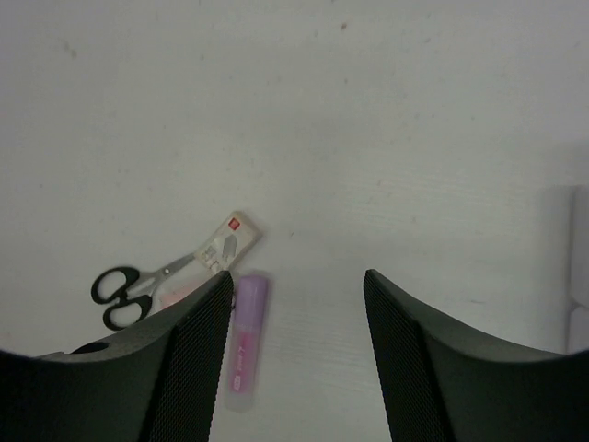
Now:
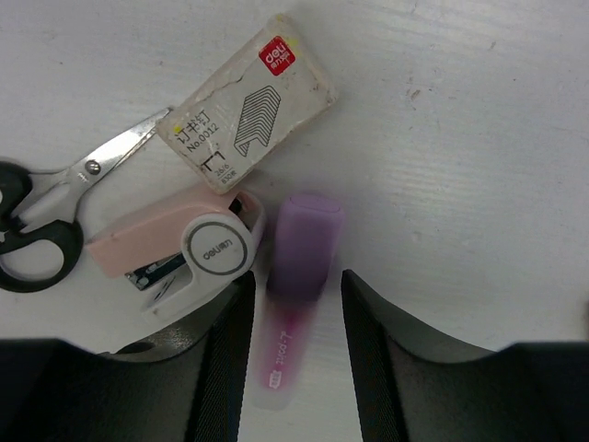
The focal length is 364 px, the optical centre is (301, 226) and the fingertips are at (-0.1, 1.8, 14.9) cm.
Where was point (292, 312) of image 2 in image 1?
[245, 333]
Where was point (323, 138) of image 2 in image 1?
[259, 251]
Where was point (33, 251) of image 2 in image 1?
[128, 309]
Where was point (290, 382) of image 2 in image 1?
[249, 385]
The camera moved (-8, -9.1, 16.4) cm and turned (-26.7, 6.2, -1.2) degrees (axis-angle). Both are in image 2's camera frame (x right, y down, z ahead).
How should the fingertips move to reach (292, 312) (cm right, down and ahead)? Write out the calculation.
Same point in image 1: (245, 333)
Lens distortion: small
With the camera's turn undone = (245, 333) rotated by (26.7, -6.2, 1.2) degrees = (205, 158)
Parallax in y = 158 - 312 = -154 px
Pixels from centre = 158 - 226 = -68 px
Depth = (focal length * move down - pixels from centre * move ahead) / parallax = (364 * (-9.1) - (-68) * 16.4) / (-154) = (-3312.4 - (-1115.2)) / (-154) = -2197.2 / (-154) = 14.3 cm
Right of the camera = (x - centre x) * depth / focal length = (292 - 301) * 14.3 / 364 = -0.4 cm
Down from the camera = (y - centre y) * depth / focal length = (312 - 226) * 14.3 / 364 = 3.4 cm
Offset = (right, down, depth) - fingertips = (-0.4, 3.4, 14.3) - (-0.1, 1.8, 14.9) = (-0.3, 1.6, -0.6) cm
Between the fingers? yes
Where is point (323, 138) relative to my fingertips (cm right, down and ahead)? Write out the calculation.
Same point in image 1: (259, 251)
Lens distortion: small
With the camera's turn undone = (259, 251) rotated by (26.7, -6.2, 1.2) degrees = (214, 70)
Parallax in x = 214 - 323 = -109 px
Pixels from centre = 214 - 301 = -87 px
Depth = (focal length * move right - pixels from centre * move ahead) / parallax = (364 * (-8) - (-87) * 16.4) / (-109) = (-2912 - (-1426.8)) / (-109) = -1485.2 / (-109) = 13.6 cm
Right of the camera = (x - centre x) * depth / focal length = (323 - 301) * 13.6 / 364 = 0.8 cm
Down from the camera = (y - centre y) * depth / focal length = (138 - 226) * 13.6 / 364 = -3.3 cm
Offset = (right, down, depth) - fingertips = (0.8, -3.3, 13.6) - (-0.1, 1.8, 14.9) = (0.9, -5.1, -1.3) cm
Between the fingers? no
